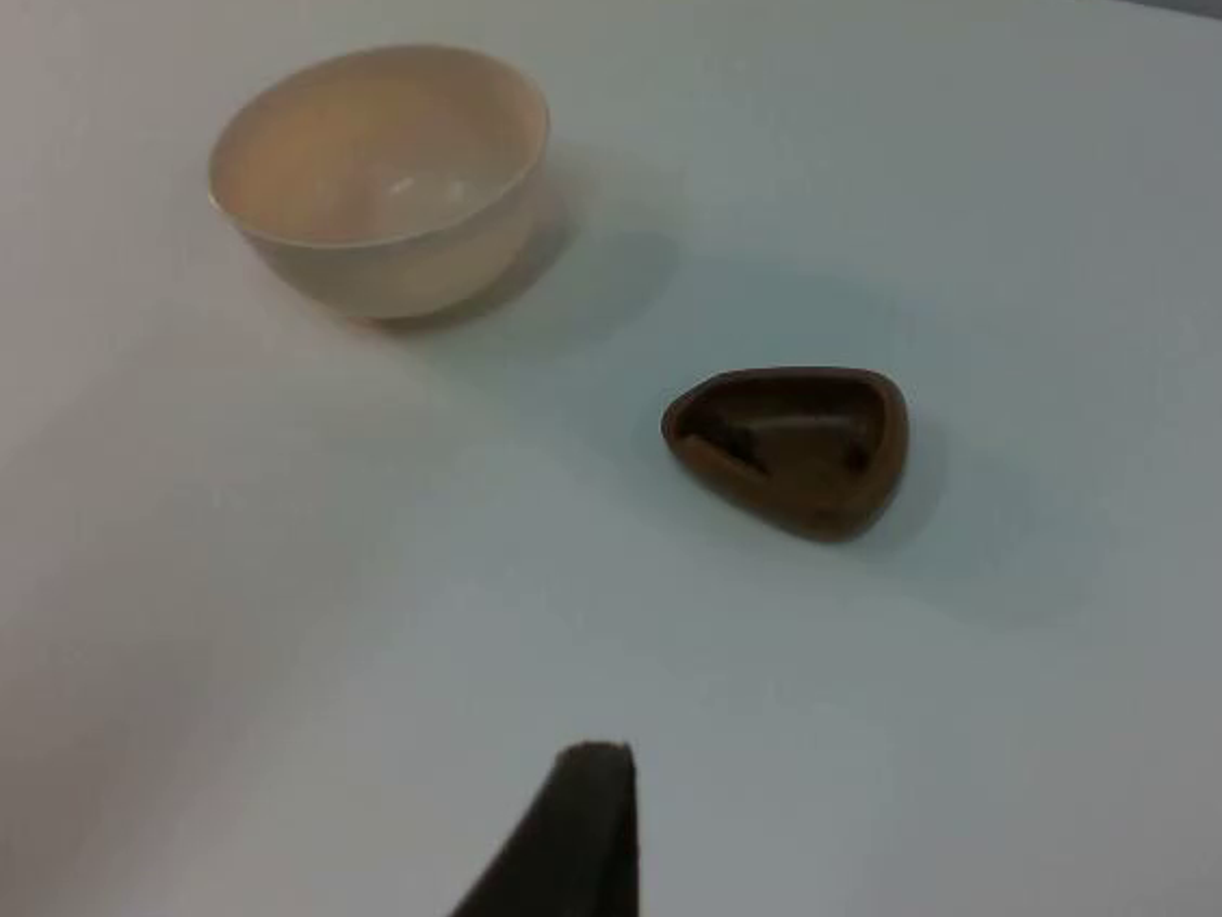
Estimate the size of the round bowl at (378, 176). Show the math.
True size ≈ 13.8 cm
Edge pixels: (211, 182), (538, 182)
Apparent size = 538 − 211 = 327 px
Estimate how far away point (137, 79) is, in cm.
73.7
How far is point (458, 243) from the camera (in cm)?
53.1
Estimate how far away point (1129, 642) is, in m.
0.449
